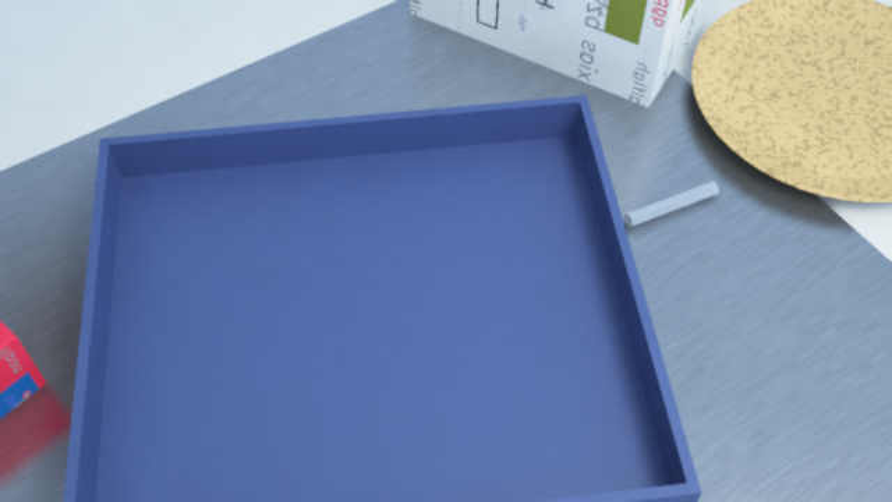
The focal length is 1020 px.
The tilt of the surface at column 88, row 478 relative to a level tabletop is 90°.
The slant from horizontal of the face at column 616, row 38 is 90°.
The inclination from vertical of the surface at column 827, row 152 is 90°.
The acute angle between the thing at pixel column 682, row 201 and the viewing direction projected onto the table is 65°.
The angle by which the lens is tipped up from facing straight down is 36°.
